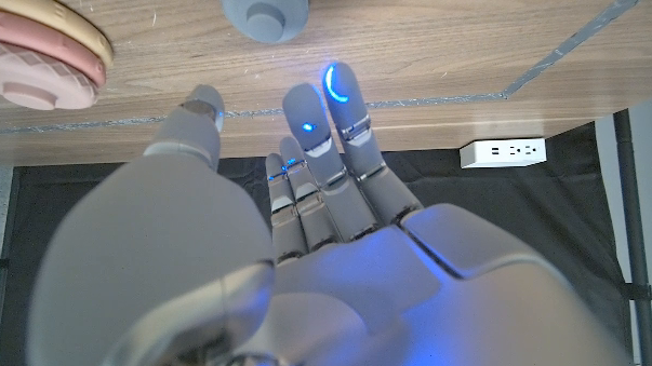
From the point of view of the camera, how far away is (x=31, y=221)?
2.069 feet

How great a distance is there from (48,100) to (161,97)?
0.13 meters

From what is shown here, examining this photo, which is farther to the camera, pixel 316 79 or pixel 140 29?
pixel 316 79

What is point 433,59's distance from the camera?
25.5 cm

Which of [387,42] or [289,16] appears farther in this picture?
[387,42]

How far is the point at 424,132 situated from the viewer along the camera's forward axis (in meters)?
0.47

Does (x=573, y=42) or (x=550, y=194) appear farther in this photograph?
(x=550, y=194)

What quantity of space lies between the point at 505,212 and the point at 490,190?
55mm

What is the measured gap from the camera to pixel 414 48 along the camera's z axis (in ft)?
0.77

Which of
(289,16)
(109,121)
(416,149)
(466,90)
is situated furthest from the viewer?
(416,149)

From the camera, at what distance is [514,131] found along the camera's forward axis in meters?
0.48

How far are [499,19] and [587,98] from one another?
10.65 inches

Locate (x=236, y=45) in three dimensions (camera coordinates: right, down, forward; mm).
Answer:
(-84, -117, 225)

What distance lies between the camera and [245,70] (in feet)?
0.86

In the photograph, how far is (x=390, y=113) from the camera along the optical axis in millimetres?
380

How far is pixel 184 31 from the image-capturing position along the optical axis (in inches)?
8.09

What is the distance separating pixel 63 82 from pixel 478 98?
443 mm

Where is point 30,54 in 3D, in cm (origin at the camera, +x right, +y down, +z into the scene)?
(-20.4, -8.2, 16.5)

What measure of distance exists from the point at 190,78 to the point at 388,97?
9.59 inches

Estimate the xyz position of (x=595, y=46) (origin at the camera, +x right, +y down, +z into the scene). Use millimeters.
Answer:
(261, -121, 246)

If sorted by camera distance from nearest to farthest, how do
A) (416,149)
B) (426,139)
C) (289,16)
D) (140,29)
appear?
(289,16) < (140,29) < (426,139) < (416,149)

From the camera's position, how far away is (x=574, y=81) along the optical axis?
1.011 feet

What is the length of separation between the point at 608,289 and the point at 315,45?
701 mm
